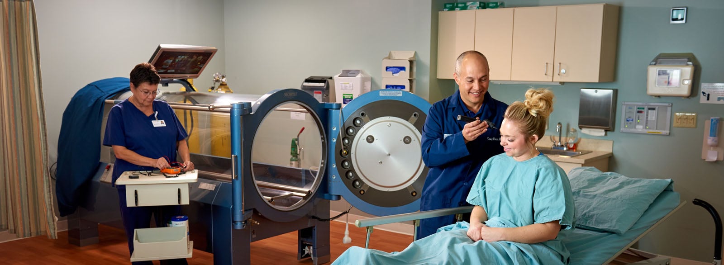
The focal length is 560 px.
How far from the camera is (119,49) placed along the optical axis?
5000 mm

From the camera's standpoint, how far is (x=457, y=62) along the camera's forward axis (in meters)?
2.42

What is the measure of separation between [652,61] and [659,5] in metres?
0.42

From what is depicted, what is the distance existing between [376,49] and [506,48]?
1165 mm

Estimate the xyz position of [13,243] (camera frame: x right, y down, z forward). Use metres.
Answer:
(-2.73, 0.87, 4.42)

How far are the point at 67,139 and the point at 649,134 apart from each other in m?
4.37

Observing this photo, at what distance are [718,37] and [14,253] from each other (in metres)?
5.27

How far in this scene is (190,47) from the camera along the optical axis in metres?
4.19

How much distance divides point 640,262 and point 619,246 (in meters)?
0.39

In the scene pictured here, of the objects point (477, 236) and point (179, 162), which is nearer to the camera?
point (477, 236)

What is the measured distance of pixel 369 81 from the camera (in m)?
4.98

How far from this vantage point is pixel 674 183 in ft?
13.6

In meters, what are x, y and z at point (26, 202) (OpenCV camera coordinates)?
(-2.37, 0.49, 3.97)

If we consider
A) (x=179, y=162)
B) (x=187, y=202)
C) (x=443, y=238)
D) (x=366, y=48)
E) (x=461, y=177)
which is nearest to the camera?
(x=443, y=238)

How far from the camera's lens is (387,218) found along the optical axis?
7.04ft

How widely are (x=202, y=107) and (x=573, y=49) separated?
2.65m

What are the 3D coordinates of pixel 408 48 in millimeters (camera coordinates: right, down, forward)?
(396, -717, 4816)

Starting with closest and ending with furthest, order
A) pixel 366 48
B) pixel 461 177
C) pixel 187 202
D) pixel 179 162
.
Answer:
pixel 461 177
pixel 187 202
pixel 179 162
pixel 366 48

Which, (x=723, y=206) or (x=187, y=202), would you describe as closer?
(x=187, y=202)

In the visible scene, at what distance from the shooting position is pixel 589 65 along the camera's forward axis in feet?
13.4

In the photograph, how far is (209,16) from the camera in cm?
575

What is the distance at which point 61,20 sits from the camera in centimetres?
458
